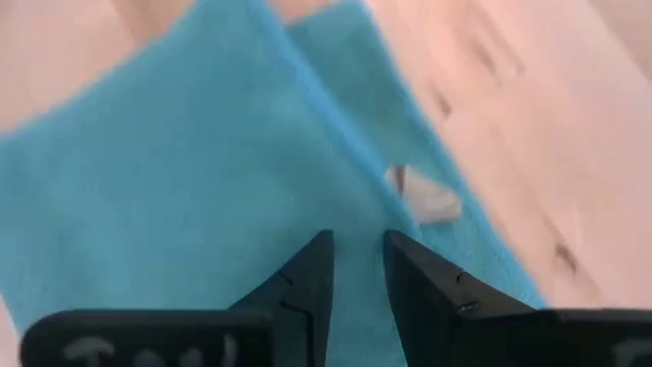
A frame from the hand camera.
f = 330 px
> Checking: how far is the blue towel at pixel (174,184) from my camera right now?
12.5cm.
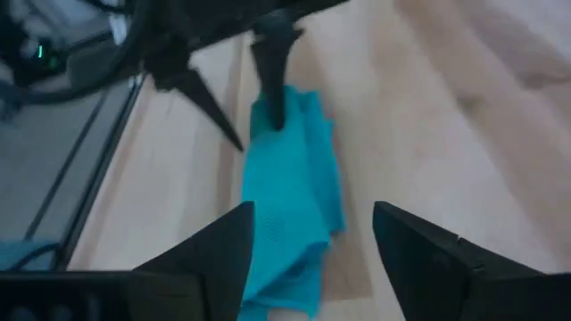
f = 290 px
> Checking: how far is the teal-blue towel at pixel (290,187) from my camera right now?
19.4cm.
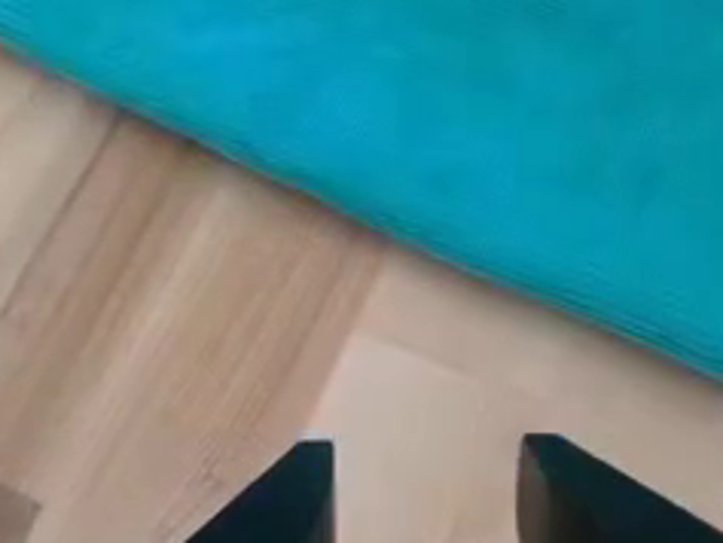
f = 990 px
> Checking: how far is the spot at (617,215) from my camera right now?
21.2cm.
